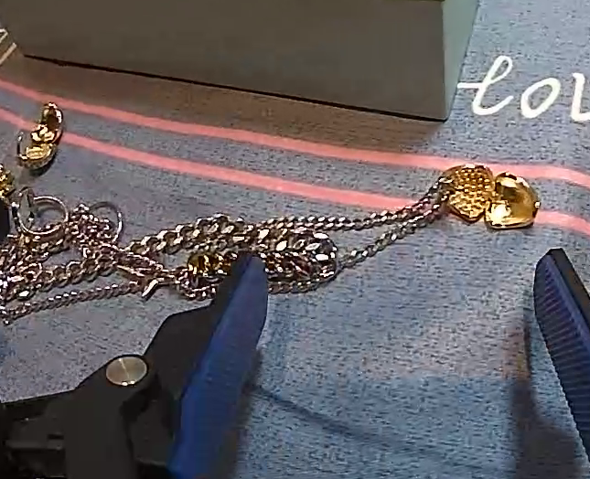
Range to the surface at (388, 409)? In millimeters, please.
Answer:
132 millimeters
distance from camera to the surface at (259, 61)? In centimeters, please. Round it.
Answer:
17 centimeters
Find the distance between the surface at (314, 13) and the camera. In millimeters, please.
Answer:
142 millimeters
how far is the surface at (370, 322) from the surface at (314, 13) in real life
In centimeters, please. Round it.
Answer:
8 centimeters
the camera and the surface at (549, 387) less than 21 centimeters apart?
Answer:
Yes
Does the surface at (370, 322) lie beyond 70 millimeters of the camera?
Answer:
Yes
